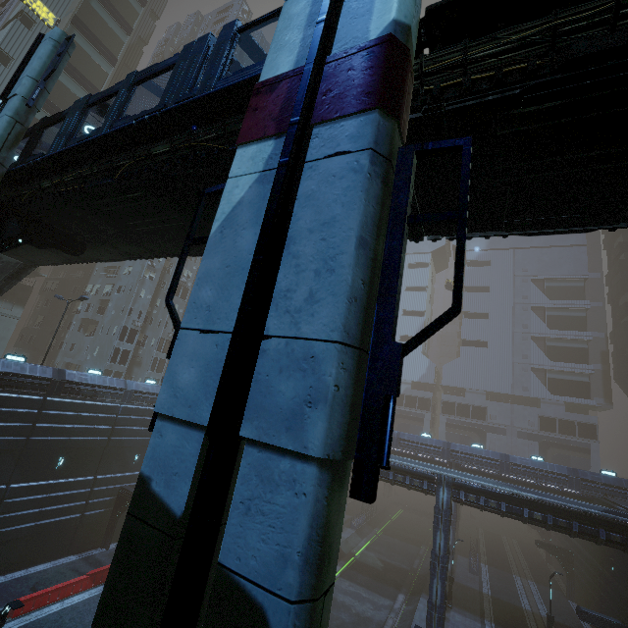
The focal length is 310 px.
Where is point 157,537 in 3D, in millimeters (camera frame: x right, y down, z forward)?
(-1375, 1961, 2758)

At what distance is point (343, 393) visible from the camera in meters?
2.54

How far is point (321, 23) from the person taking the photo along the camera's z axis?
160 inches

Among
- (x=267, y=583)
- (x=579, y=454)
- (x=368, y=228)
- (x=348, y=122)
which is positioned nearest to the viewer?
(x=267, y=583)

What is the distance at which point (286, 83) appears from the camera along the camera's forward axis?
4117 mm

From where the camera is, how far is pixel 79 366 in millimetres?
44469

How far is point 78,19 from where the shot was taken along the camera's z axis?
3872 centimetres

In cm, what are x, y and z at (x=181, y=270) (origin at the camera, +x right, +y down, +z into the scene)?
(-187, -61, 442)

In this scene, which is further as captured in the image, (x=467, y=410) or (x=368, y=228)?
(x=467, y=410)

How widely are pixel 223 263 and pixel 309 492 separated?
8.00ft

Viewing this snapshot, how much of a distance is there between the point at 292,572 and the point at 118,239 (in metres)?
14.7

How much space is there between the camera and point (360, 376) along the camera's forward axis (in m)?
2.68

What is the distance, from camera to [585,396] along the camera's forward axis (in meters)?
53.8

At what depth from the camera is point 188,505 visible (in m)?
2.78

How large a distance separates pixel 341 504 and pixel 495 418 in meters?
66.8

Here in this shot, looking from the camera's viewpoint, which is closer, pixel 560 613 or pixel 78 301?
pixel 560 613

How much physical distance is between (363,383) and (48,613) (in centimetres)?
2957

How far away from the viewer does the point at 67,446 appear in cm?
2481

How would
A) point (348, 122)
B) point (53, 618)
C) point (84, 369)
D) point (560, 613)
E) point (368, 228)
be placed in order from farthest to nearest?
point (84, 369), point (560, 613), point (53, 618), point (348, 122), point (368, 228)

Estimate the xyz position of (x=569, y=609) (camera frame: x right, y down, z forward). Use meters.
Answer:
(26.84, 31.06, 32.97)

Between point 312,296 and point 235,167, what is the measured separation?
2.31 meters

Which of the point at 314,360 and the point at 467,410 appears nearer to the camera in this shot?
the point at 314,360

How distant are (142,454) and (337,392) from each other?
3548 centimetres
